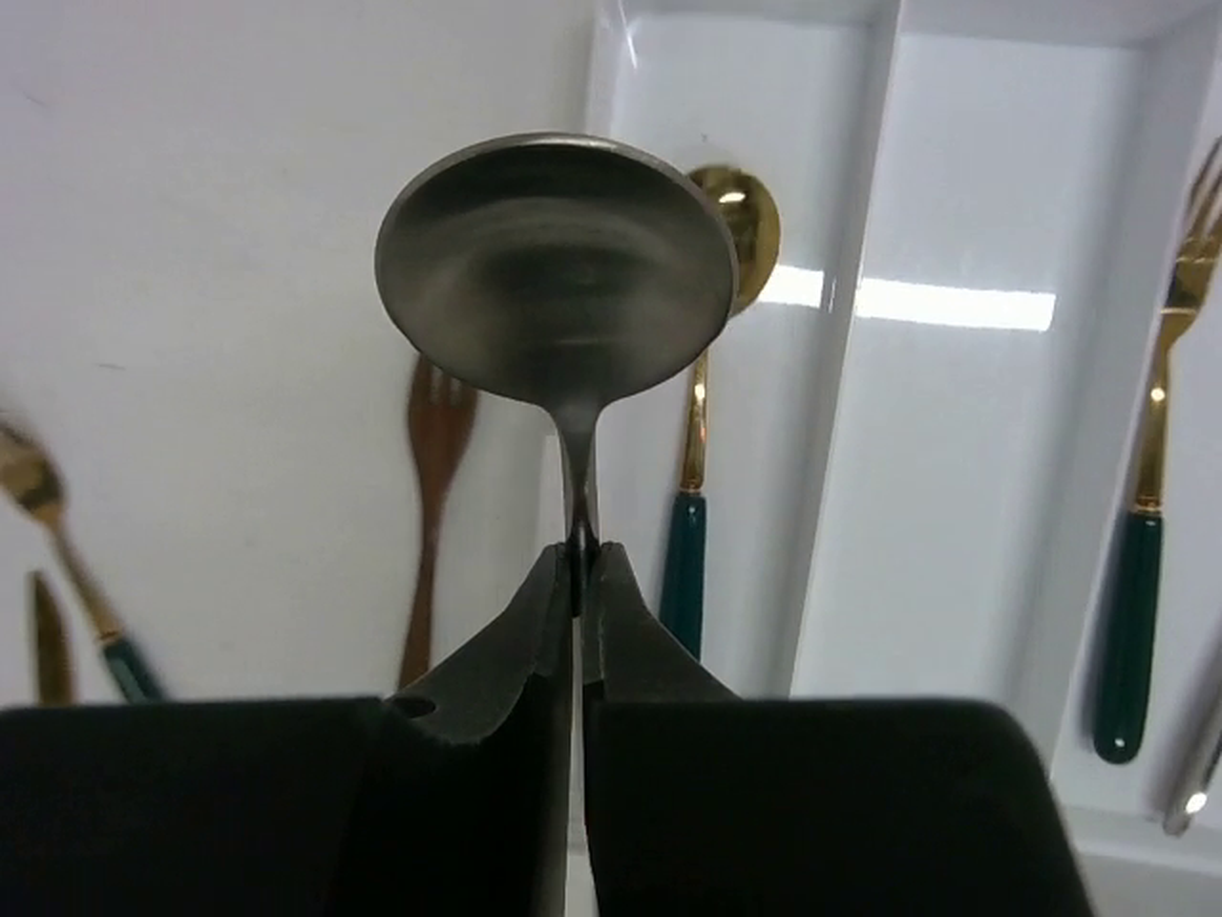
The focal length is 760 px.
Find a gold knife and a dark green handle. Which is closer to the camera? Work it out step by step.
Gold knife: pixel (52, 663), depth ~ 29.3 cm
Dark green handle: pixel (1131, 610), depth ~ 23.2 cm
Compare the depths: 23.2 < 29.3
Answer: dark green handle
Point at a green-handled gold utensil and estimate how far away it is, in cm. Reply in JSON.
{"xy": [745, 201], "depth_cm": 21.8}
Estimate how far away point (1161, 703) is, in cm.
24.4
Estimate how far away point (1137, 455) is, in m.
0.231
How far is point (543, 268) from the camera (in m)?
0.120
